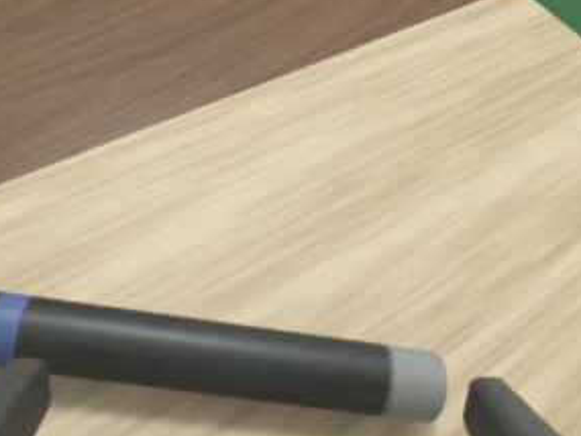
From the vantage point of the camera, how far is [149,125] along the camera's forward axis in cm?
18.2

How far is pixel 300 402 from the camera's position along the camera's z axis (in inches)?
5.09

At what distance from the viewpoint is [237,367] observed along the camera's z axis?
0.410 ft

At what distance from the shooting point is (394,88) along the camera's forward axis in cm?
21.1

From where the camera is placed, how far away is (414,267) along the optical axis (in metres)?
0.168

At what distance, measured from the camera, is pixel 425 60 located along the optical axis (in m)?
0.223

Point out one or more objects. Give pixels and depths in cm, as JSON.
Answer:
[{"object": "marker", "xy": [170, 351], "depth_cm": 12.4}]

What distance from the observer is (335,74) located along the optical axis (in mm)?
209
